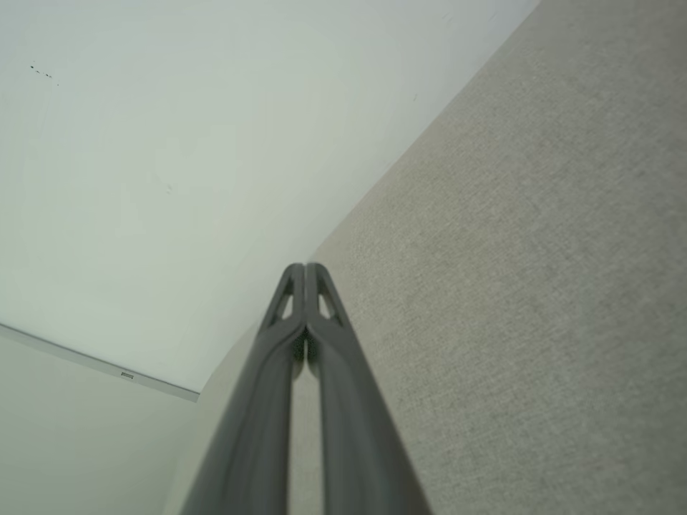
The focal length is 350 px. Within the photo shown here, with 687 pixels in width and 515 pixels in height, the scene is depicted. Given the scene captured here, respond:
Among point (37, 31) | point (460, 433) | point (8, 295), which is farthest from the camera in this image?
point (8, 295)

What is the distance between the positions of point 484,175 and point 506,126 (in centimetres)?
4.4

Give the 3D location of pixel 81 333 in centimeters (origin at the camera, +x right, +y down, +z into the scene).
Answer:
(-72.6, 21.3, 88.9)

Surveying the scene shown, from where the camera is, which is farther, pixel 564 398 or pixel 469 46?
pixel 469 46

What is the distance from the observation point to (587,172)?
0.205 m

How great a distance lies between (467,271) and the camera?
0.794ft

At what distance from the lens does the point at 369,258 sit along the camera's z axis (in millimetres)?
361

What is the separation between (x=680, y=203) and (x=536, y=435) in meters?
0.120

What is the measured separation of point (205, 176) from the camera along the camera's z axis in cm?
63.0

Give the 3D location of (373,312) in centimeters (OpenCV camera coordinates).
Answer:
(2.5, 4.8, 30.8)

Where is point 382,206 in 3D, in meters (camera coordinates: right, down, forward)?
(0.043, -0.058, 0.402)

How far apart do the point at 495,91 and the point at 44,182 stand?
77.5 centimetres

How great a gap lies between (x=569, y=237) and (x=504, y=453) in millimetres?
115

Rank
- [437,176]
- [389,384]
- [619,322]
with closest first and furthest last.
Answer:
[619,322] → [389,384] → [437,176]

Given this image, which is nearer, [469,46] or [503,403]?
[503,403]

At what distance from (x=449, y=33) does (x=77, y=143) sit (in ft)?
2.125

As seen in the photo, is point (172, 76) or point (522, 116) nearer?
point (522, 116)

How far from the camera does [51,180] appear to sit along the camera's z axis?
2.010 ft

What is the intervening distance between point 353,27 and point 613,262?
486mm

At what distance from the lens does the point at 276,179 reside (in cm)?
64.2

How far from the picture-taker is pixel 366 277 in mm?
347

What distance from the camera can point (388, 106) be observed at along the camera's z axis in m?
0.577

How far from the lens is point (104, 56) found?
1.638 feet
